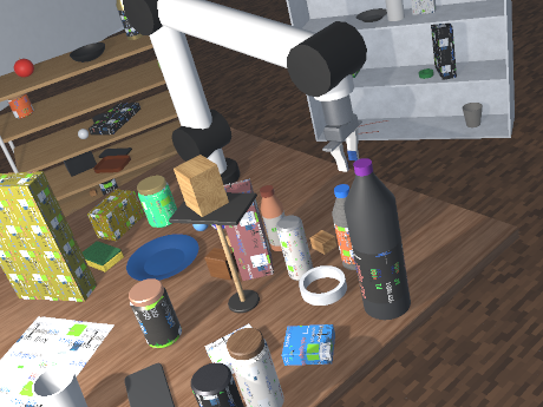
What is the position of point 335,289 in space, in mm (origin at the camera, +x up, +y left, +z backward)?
(-167, -125, -1255)

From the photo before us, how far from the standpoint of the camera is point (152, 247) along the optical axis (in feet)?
5.086

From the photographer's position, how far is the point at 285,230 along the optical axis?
1.271 meters

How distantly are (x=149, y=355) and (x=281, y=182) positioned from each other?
24.47 inches

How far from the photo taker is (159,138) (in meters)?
2.862

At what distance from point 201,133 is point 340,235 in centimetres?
53.5

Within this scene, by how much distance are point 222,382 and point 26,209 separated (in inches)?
23.89

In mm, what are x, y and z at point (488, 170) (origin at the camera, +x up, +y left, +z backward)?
(135, -881, -2642)

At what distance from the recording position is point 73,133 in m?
2.729

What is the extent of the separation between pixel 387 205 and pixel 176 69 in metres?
0.732

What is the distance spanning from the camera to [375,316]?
1196mm

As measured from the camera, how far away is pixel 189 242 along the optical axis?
5.010ft

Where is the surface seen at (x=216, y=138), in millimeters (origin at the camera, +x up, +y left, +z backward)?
(168, 142, -1675)

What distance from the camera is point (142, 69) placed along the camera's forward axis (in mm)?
2759

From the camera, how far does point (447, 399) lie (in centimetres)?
176.5

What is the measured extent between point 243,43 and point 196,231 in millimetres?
491

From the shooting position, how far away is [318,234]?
1.411m
